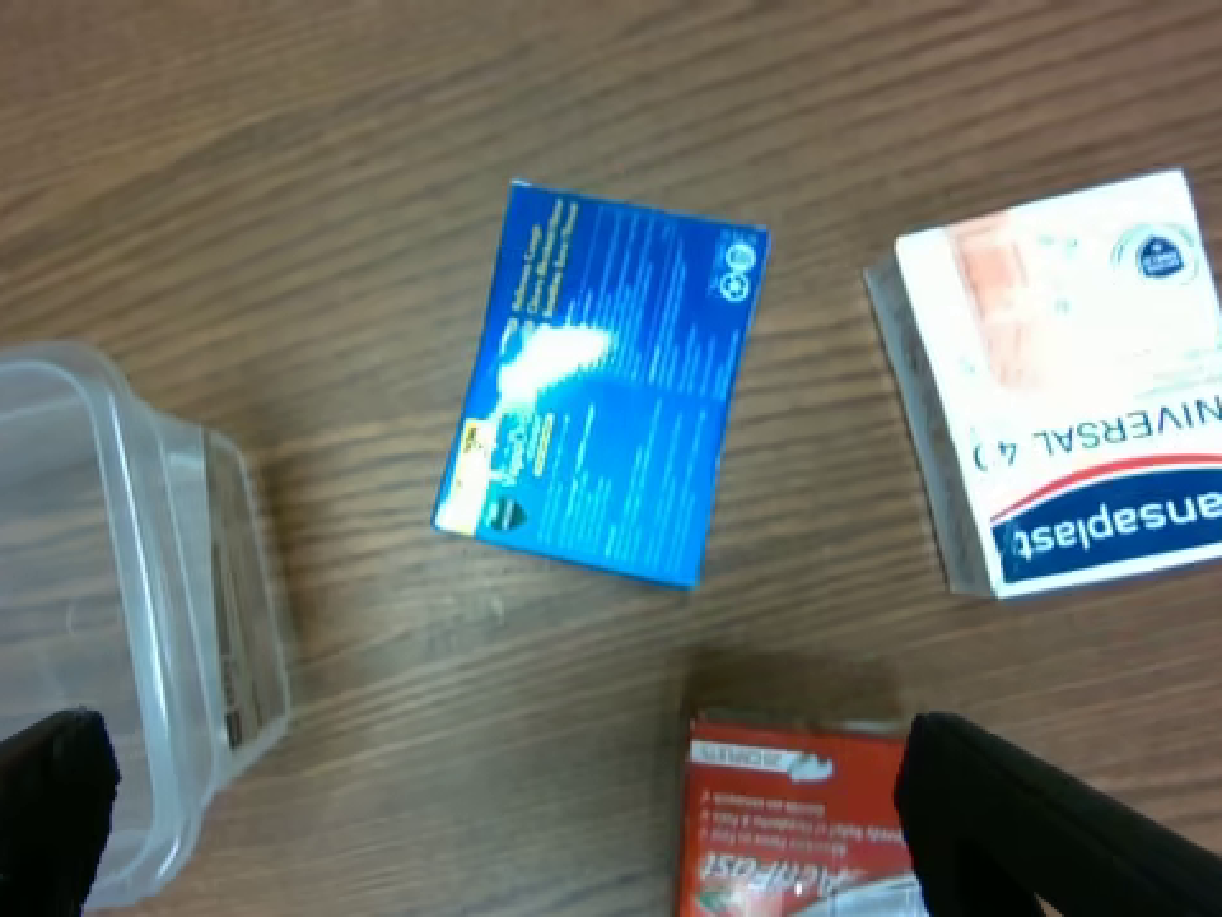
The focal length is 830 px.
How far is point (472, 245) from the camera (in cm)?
29.1
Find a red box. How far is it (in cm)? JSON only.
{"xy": [795, 816], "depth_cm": 23.0}
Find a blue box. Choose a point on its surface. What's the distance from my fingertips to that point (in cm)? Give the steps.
Where the fingertips would meet: at (492, 758), depth ≈ 9.5 cm
Blue box: at (602, 383), depth ≈ 25.0 cm
Ahead = object depth − fingertip depth = 25.0 − 9.5 = 15.5 cm
Right of the fingertips ≈ 3.3 cm
Down from the fingertips ≈ -5.6 cm
Total distance = √(ahead² + right² + down²) = √(15.5² + 3.3² + (-5.6)²) = 16.8 cm
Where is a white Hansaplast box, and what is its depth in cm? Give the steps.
Location: (1073, 383)
Edges: (1029, 206), (1130, 577)
Apparent size = √((1130 − 1029)² + (577 − 206)²) = 385 px
Actual size ≈ 10.7 cm
Depth = focal length × actual size ÷ apparent size = 830 × 10.7 ÷ 385 = 23.1 cm
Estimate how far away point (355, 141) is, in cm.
30.0
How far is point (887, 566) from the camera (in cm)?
26.4
